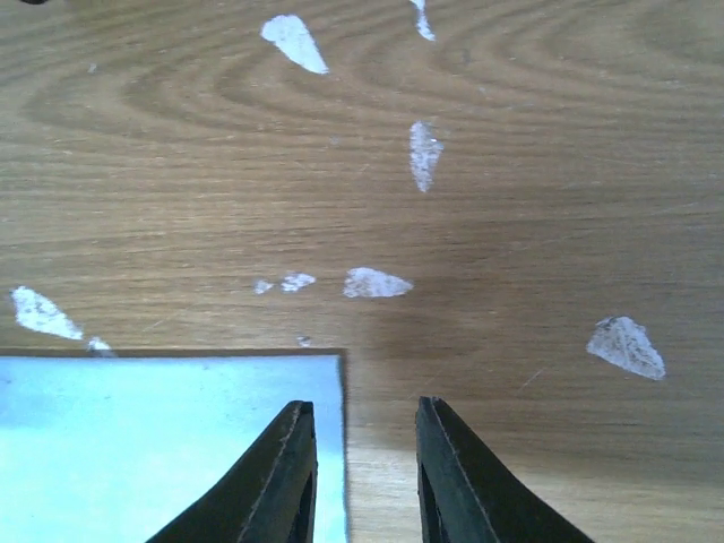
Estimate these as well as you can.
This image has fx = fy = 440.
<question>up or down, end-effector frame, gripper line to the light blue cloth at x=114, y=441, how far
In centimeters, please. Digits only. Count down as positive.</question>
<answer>+4</answer>
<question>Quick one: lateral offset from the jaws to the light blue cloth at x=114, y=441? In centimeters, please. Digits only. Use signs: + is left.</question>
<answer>+8</answer>
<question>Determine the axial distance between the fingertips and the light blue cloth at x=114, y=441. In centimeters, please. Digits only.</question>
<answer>3</answer>
